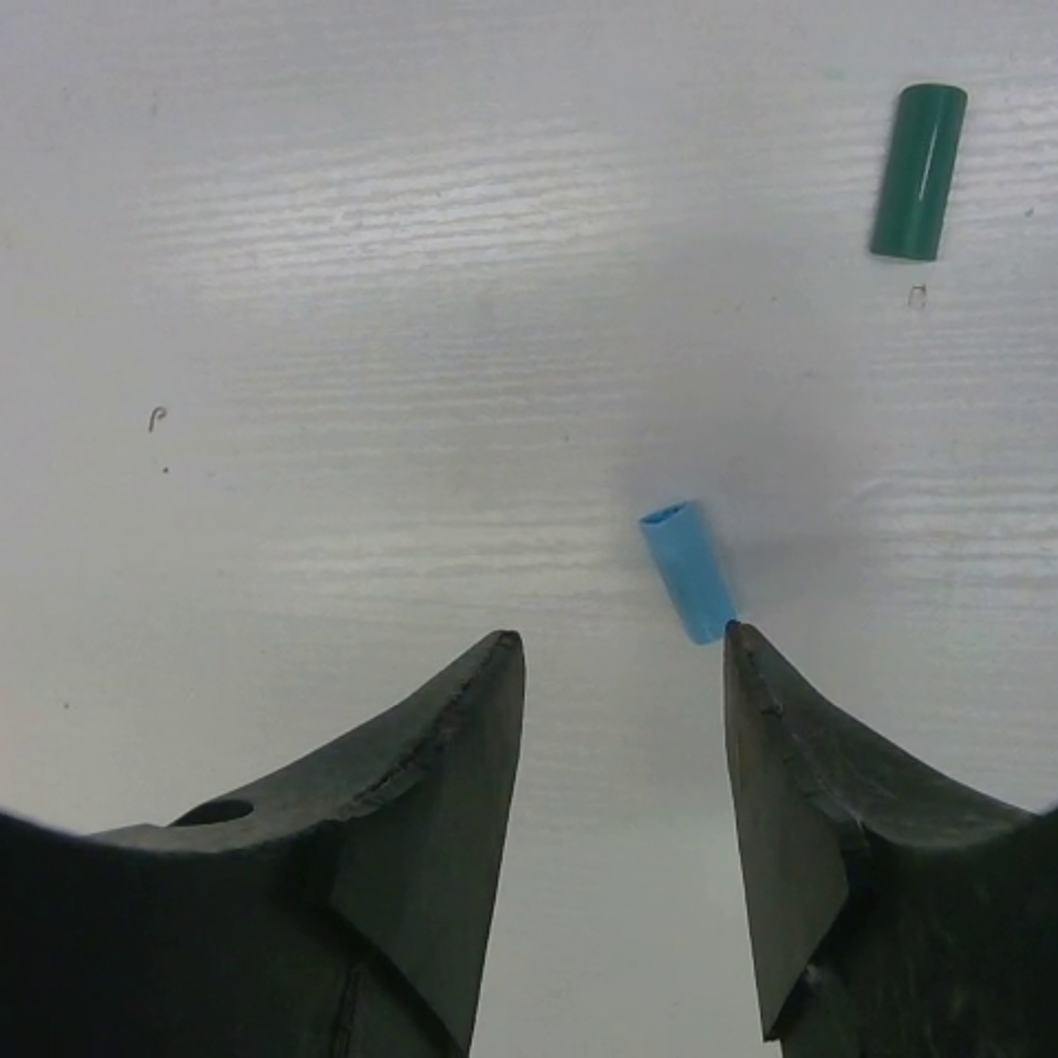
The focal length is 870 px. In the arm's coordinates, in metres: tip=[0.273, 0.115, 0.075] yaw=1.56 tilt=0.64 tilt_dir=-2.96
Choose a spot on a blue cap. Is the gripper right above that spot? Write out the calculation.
Blue cap: pixel (675, 530)
Where the gripper would land: (661, 567)
Offset right in the picture ≈ 0.004 m
Offset up in the picture ≈ 0.009 m
Picture right, in the arm's axes = (cos(yaw), sin(yaw)) = (cos(1.56), sin(1.56)) = (0.011, 1.000)
Picture up, in the arm's axes = (-sin(yaw), cos(yaw)) = (-1.000, 0.011)
Move = offset right · picture right + offset up · picture up = 0.004 · (0.011, 1.000) + 0.009 · (-1.000, 0.011) = (-0.009, 0.004) m
New position = tip + move = (0.273, 0.115) + (-0.009, 0.004) = (0.264, 0.119) m
Distance to move = √((-0.009)² + 0.004²) = 0.010 m
Lined up (within 0.02 m)? 0.010 < 0.02, so yes
